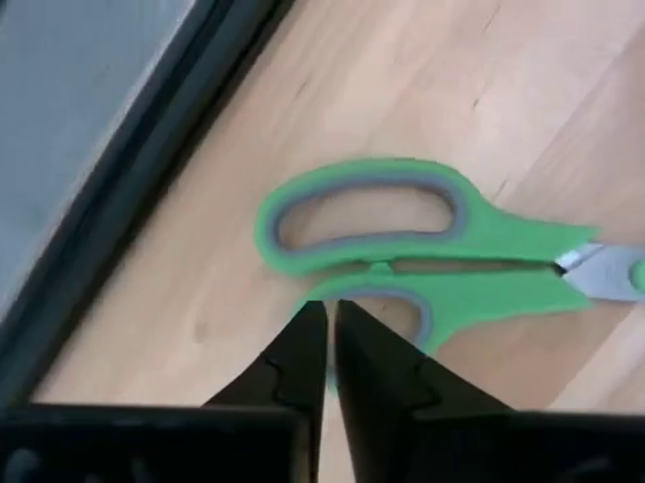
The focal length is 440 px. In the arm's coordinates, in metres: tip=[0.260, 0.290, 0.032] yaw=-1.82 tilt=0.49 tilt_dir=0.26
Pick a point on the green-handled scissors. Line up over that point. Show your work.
Green-handled scissors: at (395, 255)
Where the gripper would land: (350, 310)
Offset right in the picture ≈ 0.015 m
Offset up in the picture ≈ 0.018 m
Picture right, in the arm's axes = (cos(yaw), sin(yaw)) = (cos(-1.82), sin(-1.82)) = (-0.247, -0.969)
Picture up, in the arm's axes = (-sin(yaw), cos(yaw)) = (0.969, -0.247)
Move = offset right × picture right + offset up × picture up = 0.015 × (-0.247, -0.969) + 0.018 × (0.969, -0.247) = (0.014, -0.019) m
New position = tip + move = (0.260, 0.290) + (0.014, -0.019) = (0.274, 0.271) m
Distance to move = √(0.014² + (-0.019)²) = 0.024 m
Lined up before the move (within 0.02 m)? 0.024 ≥ 0.02, so no
